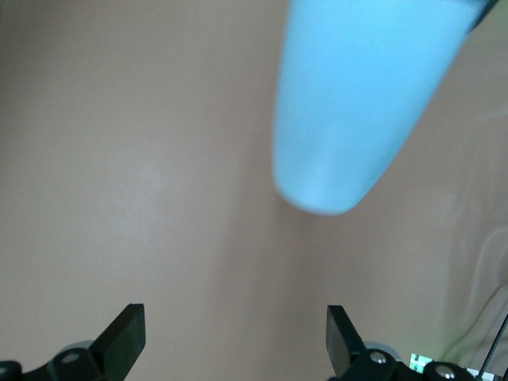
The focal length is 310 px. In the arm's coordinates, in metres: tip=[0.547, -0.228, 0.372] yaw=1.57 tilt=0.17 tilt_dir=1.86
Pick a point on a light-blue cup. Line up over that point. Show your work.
Light-blue cup: pixel (366, 63)
Where the gripper would land: (215, 221)
Error right in the image ≈ 0.084 m
Error up in the image ≈ 0.139 m
Image right, in the arm's axes = (cos(yaw), sin(yaw)) = (cos(1.57), sin(1.57)) = (0.001, 1.000)
Image up, in the arm's axes = (-sin(yaw), cos(yaw)) = (-1.000, 0.001)
Move = error right × image right + error up × image up = 0.084 × (0.001, 1.000) + 0.139 × (-1.000, 0.001) = (-0.139, 0.084) m
Target = tip + move = (0.547, -0.228) + (-0.139, 0.084) = (0.408, -0.144) m
Distance to move = √((-0.139)² + 0.084²) = 0.162 m
Lined up to begin with (within 0.02 m)? 0.162 ≥ 0.02, so no
